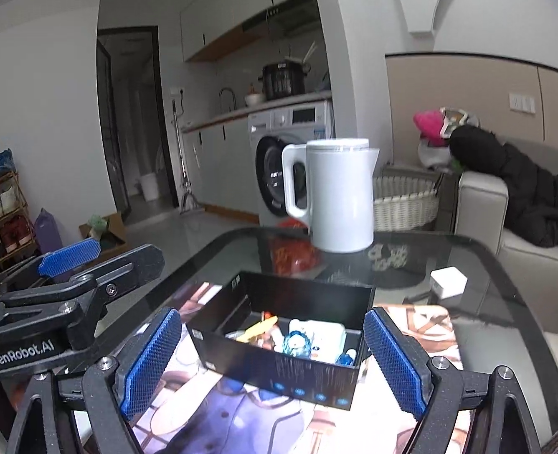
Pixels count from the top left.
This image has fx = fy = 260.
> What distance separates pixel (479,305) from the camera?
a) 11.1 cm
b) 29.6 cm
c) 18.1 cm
b
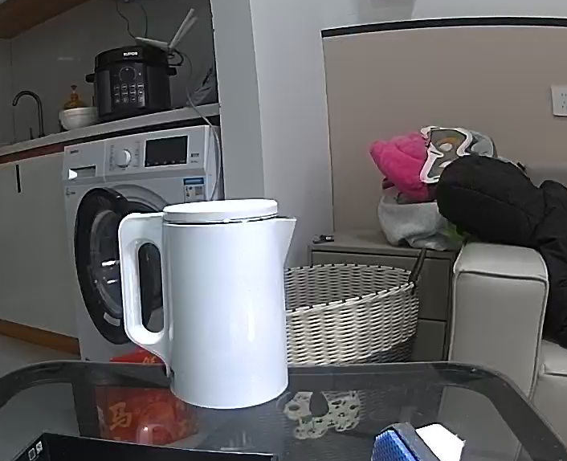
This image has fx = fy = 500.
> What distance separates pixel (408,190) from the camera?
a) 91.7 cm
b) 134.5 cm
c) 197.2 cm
b
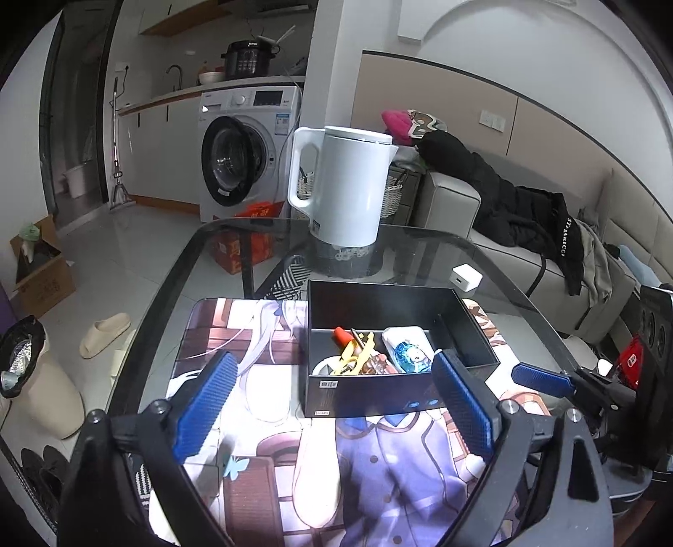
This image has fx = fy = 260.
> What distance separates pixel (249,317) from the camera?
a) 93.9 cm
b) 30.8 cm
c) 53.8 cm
b
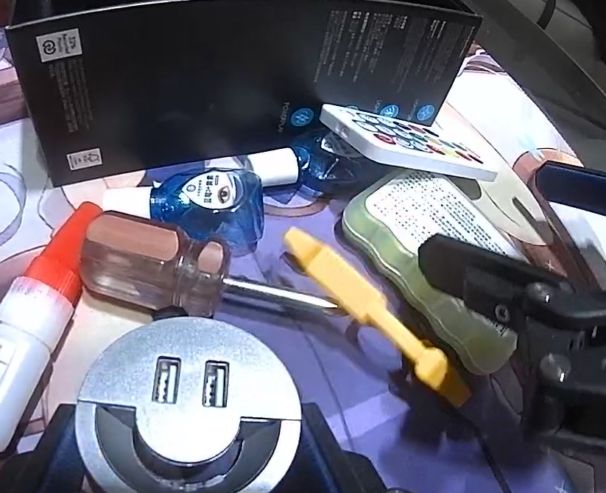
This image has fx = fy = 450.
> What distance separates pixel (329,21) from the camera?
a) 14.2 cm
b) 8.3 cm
a
